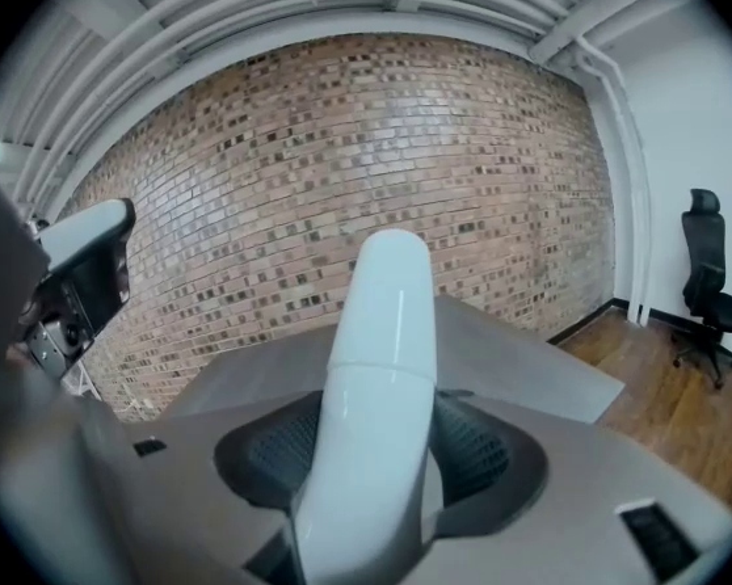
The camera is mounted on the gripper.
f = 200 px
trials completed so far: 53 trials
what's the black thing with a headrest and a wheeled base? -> an office chair
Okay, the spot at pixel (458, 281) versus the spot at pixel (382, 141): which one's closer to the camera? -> The spot at pixel (382, 141).
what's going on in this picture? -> it's a fisheye view of a room with a brick wall, a wooden floor, an office chair off to the right, and glossy white and grey robot-like parts up close.
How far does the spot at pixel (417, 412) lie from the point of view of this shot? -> 8.7 centimeters.
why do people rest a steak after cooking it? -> resting it helps the meat hold on to its juices when it's cut.
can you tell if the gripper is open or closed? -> can't tell from this view
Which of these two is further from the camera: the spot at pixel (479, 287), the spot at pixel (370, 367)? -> The spot at pixel (479, 287).
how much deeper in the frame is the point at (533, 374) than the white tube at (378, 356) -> 25.1 centimeters.
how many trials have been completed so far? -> 53 trials have been completed so far.
